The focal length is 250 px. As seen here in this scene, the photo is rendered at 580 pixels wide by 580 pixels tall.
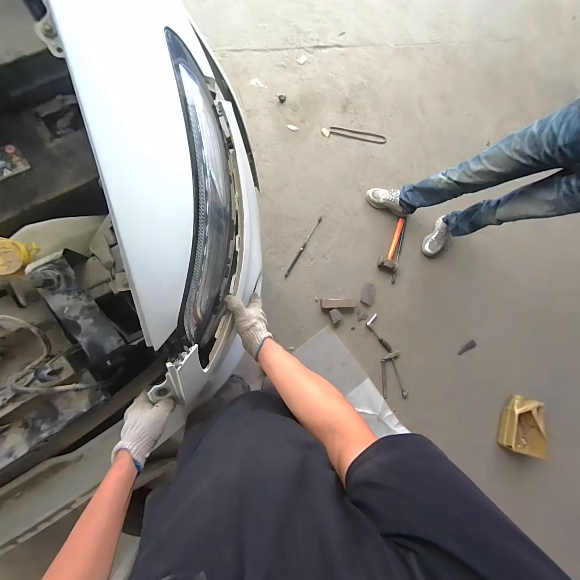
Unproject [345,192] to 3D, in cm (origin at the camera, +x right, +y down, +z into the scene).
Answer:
(32.6, -57.5, 146.8)

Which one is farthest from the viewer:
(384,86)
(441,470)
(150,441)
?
(384,86)

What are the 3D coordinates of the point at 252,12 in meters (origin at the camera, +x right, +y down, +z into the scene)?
(-0.222, -1.648, 1.481)

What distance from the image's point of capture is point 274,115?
145.0 centimetres

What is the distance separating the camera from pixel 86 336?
1.357 ft

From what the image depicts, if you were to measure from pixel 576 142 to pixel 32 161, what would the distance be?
136.9 centimetres

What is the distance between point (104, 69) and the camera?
358 mm

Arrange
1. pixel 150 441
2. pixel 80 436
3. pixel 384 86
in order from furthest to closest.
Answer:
pixel 384 86, pixel 80 436, pixel 150 441

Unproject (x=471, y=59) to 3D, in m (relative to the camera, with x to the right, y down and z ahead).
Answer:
(1.157, -1.475, 1.592)

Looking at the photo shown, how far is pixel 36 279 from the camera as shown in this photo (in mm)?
370

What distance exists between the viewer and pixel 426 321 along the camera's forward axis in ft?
4.58

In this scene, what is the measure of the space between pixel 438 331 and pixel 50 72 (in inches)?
67.26

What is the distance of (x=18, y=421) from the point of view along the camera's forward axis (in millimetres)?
433

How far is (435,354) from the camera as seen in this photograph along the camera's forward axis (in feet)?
4.39

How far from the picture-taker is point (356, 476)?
0.26m

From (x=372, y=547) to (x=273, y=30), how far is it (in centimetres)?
219.2

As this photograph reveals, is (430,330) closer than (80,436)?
No

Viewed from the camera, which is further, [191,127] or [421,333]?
[421,333]

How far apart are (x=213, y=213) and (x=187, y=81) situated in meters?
0.23

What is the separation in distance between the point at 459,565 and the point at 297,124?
5.727ft

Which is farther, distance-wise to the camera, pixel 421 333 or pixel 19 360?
pixel 421 333

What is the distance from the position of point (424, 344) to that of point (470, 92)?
153.6cm

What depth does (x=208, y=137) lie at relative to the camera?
18.48 inches
